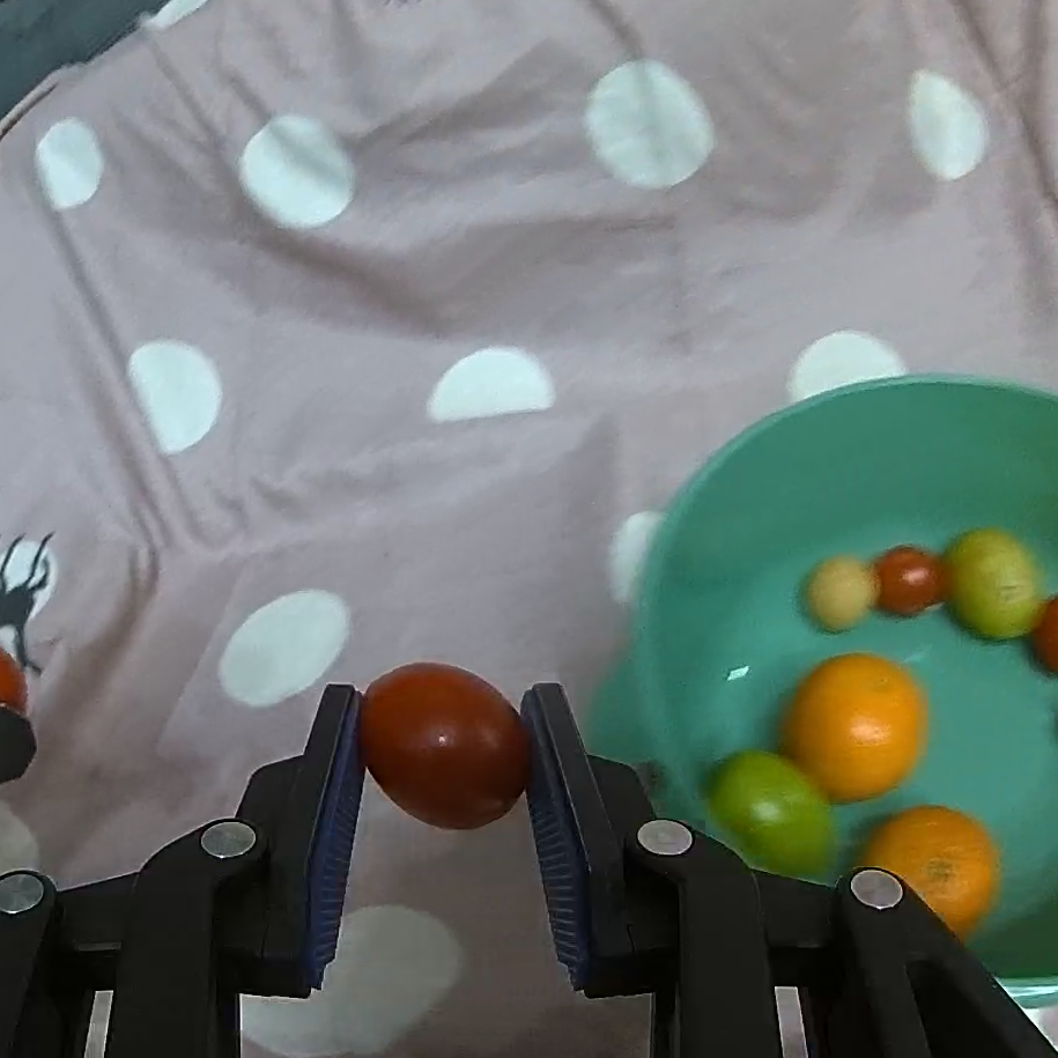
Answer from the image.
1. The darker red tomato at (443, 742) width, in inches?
1.2 inches
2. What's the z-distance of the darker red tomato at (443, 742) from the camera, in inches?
4.3 inches
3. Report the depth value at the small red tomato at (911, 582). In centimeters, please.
21.9 centimeters
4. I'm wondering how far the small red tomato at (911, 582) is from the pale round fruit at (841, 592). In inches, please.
1.1 inches
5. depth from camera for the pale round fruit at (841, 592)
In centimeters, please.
22.7 centimeters
